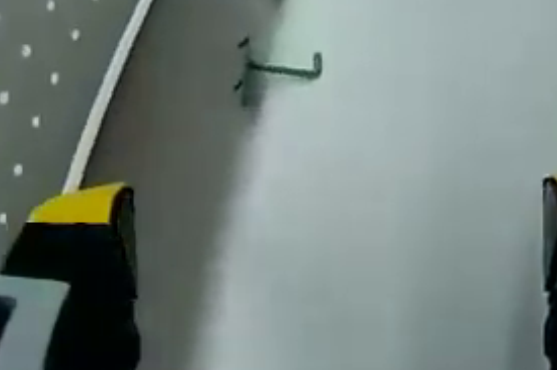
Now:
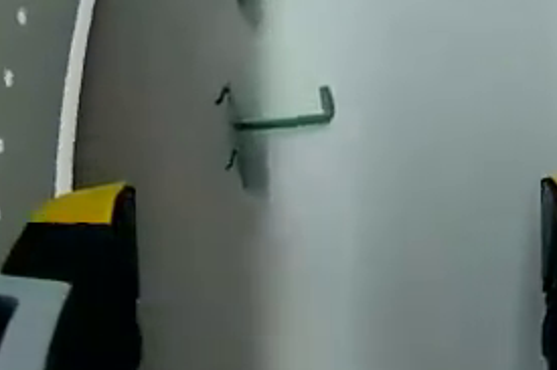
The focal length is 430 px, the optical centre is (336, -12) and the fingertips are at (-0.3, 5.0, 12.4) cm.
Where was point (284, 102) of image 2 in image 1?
[287, 57]
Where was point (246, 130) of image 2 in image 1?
[254, 69]
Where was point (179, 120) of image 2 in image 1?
[207, 55]
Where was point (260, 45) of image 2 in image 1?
[279, 18]
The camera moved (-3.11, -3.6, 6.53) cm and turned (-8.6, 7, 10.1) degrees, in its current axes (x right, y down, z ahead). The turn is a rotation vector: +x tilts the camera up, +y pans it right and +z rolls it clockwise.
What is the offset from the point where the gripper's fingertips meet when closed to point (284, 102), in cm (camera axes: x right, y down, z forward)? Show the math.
Same point in image 1: (287, 57)
Lens distortion: small
Corrected for the turn = (287, 57) rotated by (8.6, -7, -10.1) degrees = (241, 5)
Parallax in y = 5 - 102 = -97 px
Pixels from centre = 5 - (-12) = 17 px
Depth = (focal length * move down - pixels from centre * move ahead) / parallax = (430 * (-3.6) - 17 * 6.53) / (-97) = (-1548 - 111.01) / (-97) = -1659.01 / (-97) = 17.1 cm
Right of the camera ~ -2.1 cm
Down from the camera ~ 4.7 cm
From the fingertips = (right, down, depth) - fingertips = (-2.1, 4.7, 17.1) - (-0.3, 5.0, 12.4) = (-1.8, -0.3, 4.7) cm
Is that point where the fingertips would close? no
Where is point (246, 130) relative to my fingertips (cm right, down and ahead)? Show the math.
Same point in image 1: (254, 69)
Lens distortion: small
Corrected for the turn = (254, 69) rotated by (8.6, -7, -10.1) degrees = (211, 23)
Parallax in y = 23 - 130 = -107 px
Pixels from centre = 23 - (-12) = 35 px
Depth = (focal length * move down - pixels from centre * move ahead) / parallax = (430 * (-3.6) - 35 * 6.53) / (-107) = (-1548 - 228.55) / (-107) = -1776.55 / (-107) = 16.6 cm
Right of the camera ~ -3.7 cm
Down from the camera ~ 5.8 cm
From the fingertips = (right, down, depth) - fingertips = (-3.7, 5.8, 16.6) - (-0.3, 5.0, 12.4) = (-3.4, 0.8, 4.2) cm
Is that point where the fingertips would close? no
